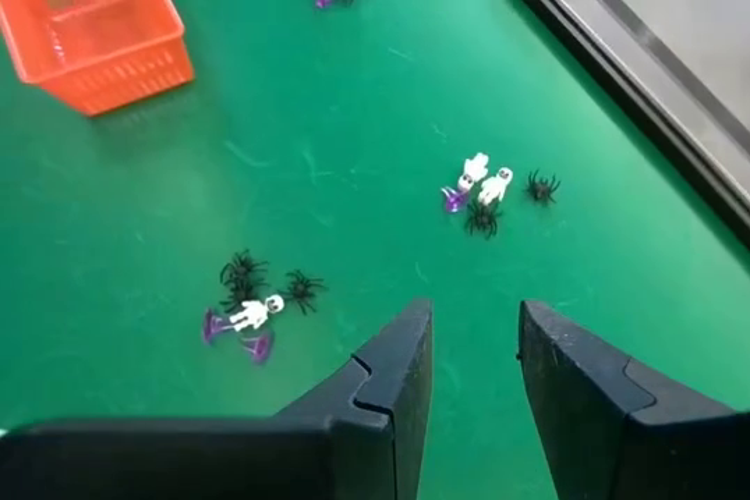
Is the black plastic spider near 544,187 further left than the gripper is?
no
Would moving the gripper 10 cm in its pointing direction leave it still before the black plastic spider near 544,187?
yes
